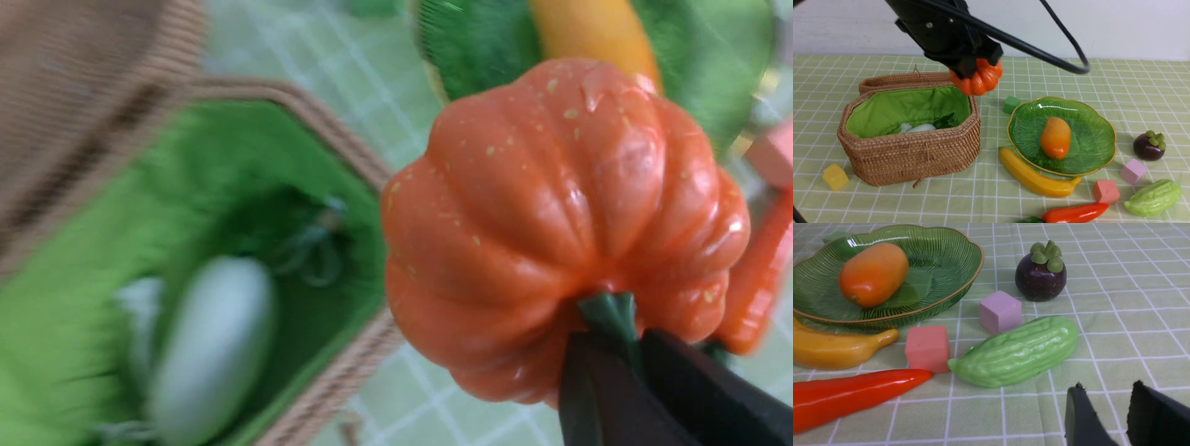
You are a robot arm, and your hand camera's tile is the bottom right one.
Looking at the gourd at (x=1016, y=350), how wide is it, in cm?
4.9 cm
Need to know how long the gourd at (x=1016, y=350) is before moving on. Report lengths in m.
0.121 m
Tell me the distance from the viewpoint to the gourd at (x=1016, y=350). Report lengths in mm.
246 mm
